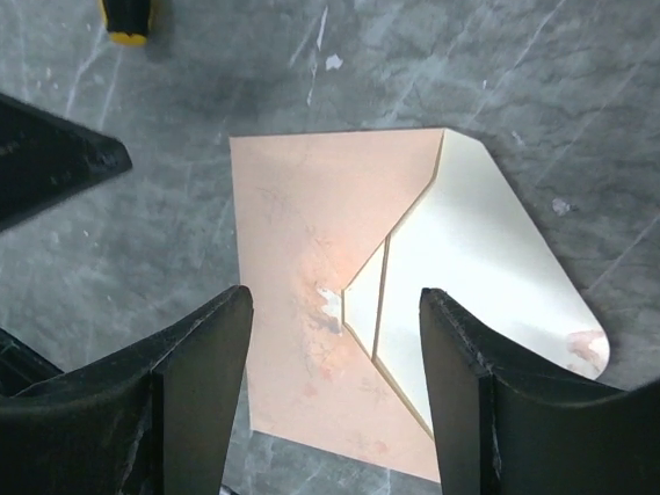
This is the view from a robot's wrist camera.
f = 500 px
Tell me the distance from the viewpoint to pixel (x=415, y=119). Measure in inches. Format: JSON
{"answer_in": 8.1}
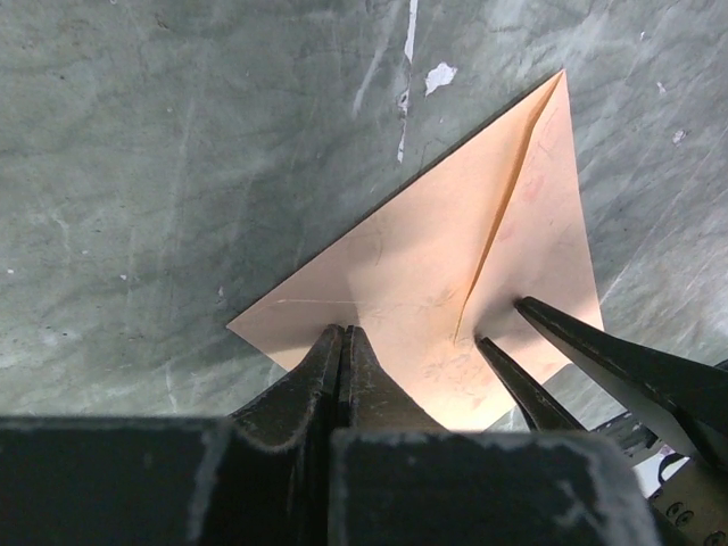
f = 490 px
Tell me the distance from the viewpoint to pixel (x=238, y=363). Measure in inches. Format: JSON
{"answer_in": 5.6}
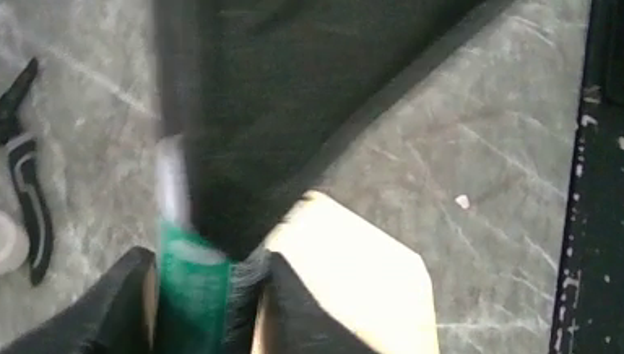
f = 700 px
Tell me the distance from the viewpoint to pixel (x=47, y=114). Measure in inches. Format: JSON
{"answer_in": 19.0}
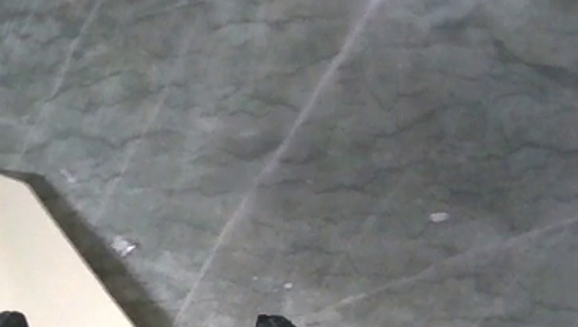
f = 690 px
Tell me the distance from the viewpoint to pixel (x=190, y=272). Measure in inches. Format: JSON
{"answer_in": 8.6}
